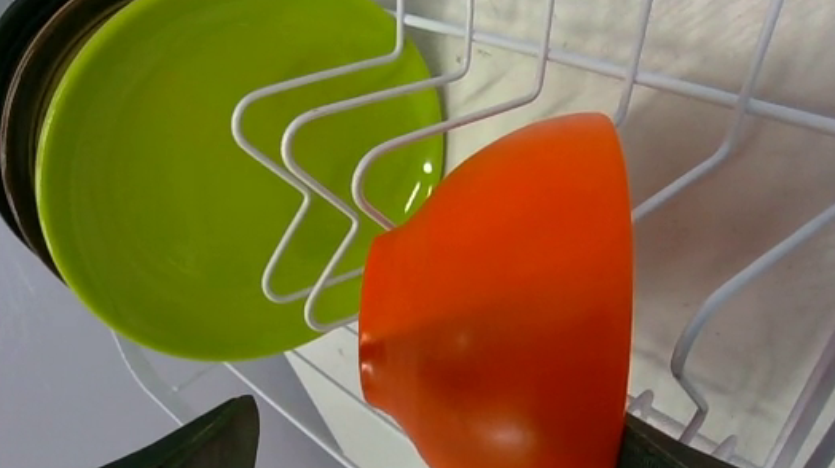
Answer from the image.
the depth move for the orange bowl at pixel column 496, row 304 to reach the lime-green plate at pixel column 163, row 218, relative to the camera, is farther
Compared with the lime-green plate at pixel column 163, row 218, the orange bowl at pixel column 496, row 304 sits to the right in the photo.
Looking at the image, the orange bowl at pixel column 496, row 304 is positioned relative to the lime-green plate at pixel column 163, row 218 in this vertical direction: down.
